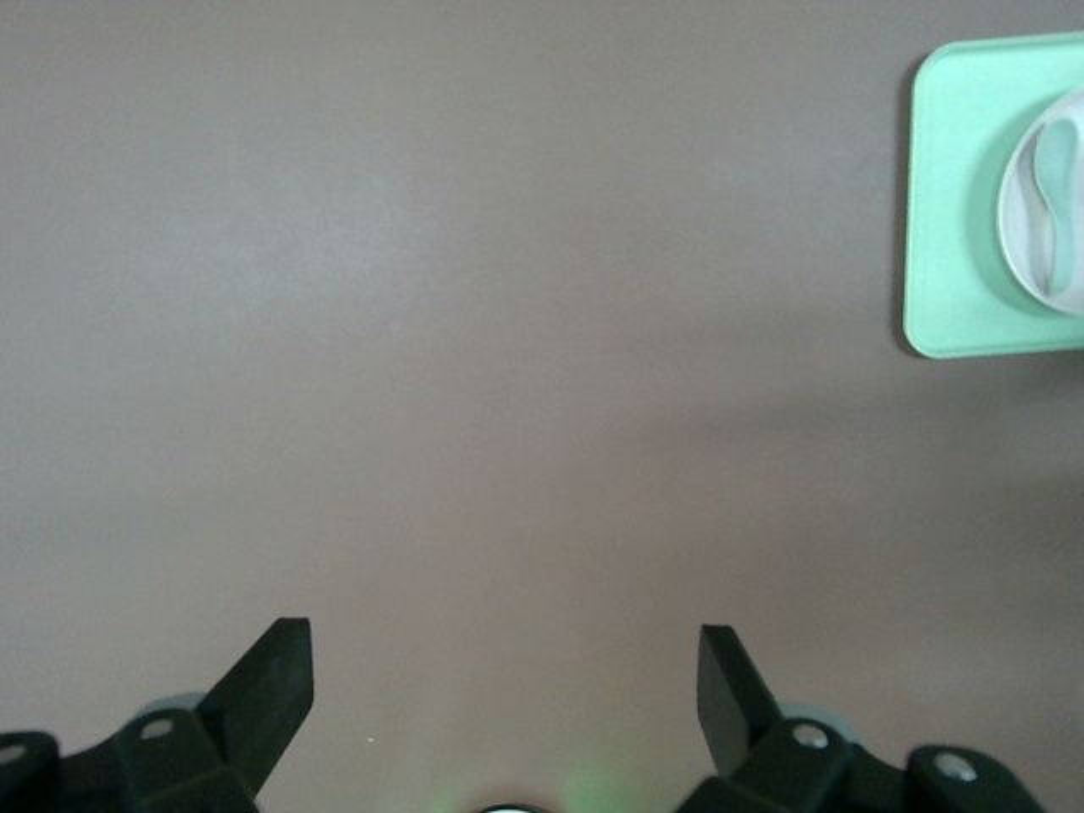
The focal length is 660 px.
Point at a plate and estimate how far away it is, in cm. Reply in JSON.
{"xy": [1015, 212], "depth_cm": 57.1}
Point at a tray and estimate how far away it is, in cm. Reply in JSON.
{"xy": [949, 205], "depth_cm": 58.0}
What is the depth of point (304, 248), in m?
0.586
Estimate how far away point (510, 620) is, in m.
0.660
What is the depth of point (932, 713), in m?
0.685
